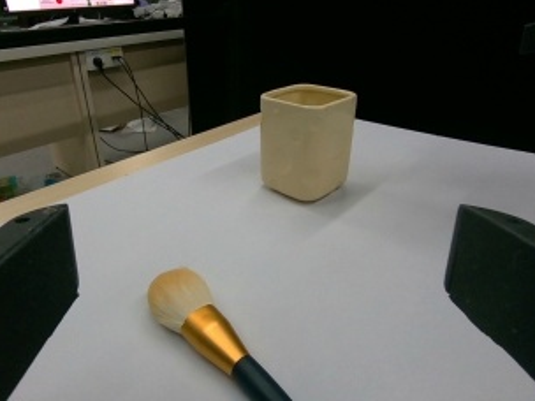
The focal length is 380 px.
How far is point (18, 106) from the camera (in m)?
1.45
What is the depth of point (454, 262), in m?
0.08
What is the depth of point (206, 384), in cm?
23.4
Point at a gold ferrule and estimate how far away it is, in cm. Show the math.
Location: (208, 333)
Edge pixels: (190, 313), (236, 359)
Apparent size = sqrt((236 - 190)^2 + (359 - 313)^2) = 65 px
True size ≈ 4.2 cm
Depth = focal length * true size / apparent size = 380 * 4.2 / 65 = 24.6 cm
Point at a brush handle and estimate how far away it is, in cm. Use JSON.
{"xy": [250, 375], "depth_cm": 22.2}
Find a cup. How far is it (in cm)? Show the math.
Location: (307, 125)
Edge pixels: (261, 143), (351, 143)
Apparent size = 351 - 261 = 90 px
True size ≈ 9.7 cm
Depth = focal length * true size / apparent size = 380 * 9.7 / 90 = 41.0 cm
